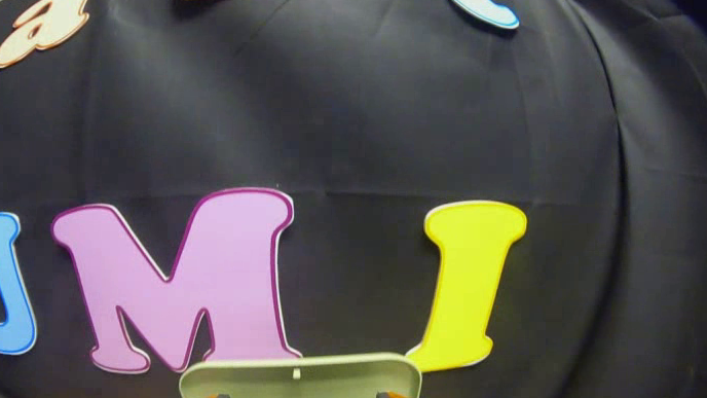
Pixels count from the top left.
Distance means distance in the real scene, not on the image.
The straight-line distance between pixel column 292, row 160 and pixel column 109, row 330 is 15 inches.
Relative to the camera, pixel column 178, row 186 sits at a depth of 14 inches.
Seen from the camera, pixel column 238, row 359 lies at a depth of 15 inches.
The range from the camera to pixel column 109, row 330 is 14 inches.
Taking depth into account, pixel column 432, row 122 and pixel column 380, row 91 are 3 inches apart.
